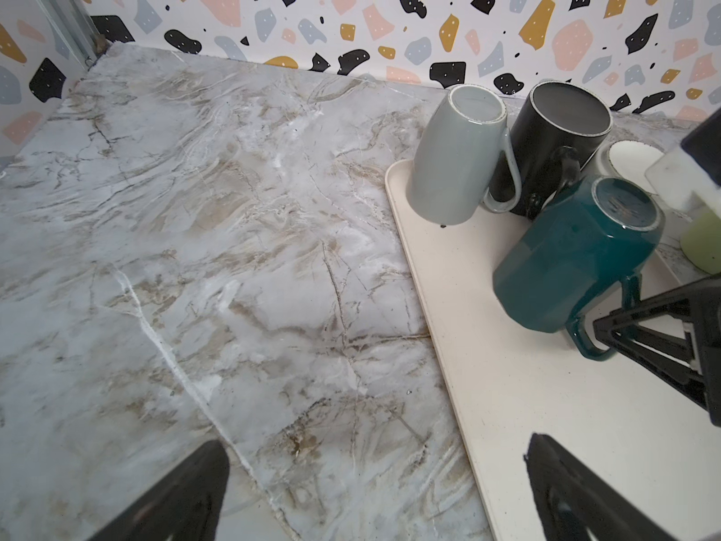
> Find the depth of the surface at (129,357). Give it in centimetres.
24.1 centimetres
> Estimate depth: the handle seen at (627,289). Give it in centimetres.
19.0 centimetres
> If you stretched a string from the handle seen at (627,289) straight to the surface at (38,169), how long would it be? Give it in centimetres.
53.1 centimetres
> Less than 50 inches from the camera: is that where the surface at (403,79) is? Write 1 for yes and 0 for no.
1
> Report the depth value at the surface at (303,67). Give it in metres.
0.483 metres
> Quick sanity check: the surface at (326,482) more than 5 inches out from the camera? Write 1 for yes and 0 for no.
1
